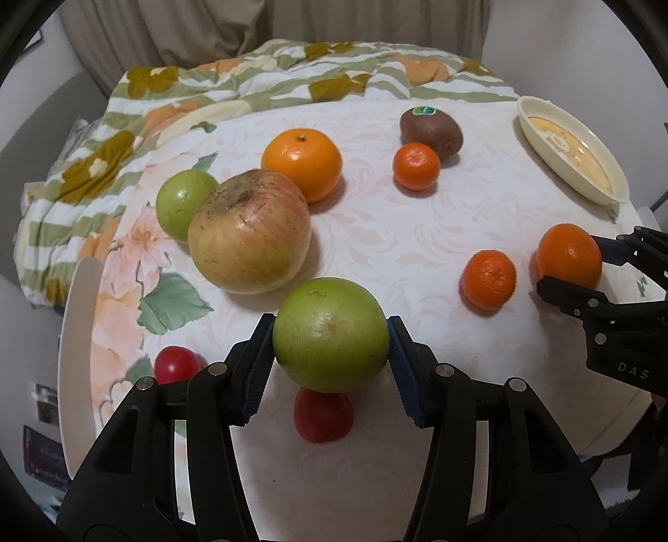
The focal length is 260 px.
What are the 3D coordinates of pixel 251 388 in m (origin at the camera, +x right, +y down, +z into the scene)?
(-0.026, 0.043, 0.072)

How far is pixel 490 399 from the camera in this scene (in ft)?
0.20

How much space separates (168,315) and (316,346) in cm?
13.1

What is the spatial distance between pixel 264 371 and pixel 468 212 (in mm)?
178

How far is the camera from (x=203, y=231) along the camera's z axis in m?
0.12

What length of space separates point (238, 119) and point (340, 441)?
32.9cm

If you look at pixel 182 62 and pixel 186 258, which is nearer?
pixel 186 258

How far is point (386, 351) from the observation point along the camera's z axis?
96 mm

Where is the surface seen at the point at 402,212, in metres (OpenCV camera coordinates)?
(0.051, -0.031, 0.182)

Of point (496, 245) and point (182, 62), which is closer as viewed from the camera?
point (496, 245)

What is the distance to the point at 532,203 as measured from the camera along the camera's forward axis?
0.595 feet

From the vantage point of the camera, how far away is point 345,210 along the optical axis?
186mm

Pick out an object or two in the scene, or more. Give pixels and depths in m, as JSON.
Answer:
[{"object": "orange", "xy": [301, 163], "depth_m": 0.157}, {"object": "red tomato", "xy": [323, 415], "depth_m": 0.102}, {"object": "rough mandarin", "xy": [487, 273], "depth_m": 0.125}, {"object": "kiwi", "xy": [431, 132], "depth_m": 0.181}, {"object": "small green apple", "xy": [183, 202], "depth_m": 0.146}, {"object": "big russet apple", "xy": [249, 232], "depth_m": 0.111}]

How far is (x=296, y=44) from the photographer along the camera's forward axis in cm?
84.9

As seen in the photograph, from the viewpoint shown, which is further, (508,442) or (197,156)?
(197,156)

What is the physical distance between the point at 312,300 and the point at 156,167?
0.896 feet

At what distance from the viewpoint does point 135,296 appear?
0.528ft

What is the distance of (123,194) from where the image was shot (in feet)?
1.63
